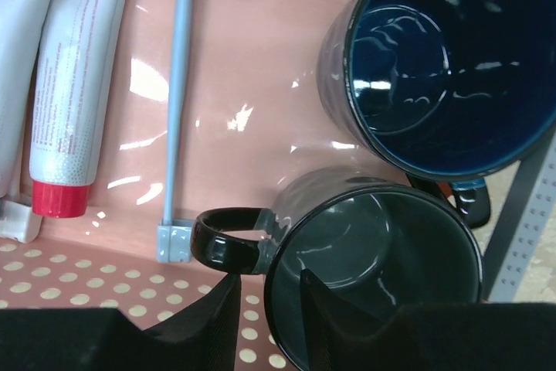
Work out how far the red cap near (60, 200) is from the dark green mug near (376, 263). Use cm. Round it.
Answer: 18
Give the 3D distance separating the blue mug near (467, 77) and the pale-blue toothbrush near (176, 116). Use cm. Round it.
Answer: 16
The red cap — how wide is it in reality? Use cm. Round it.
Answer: 2
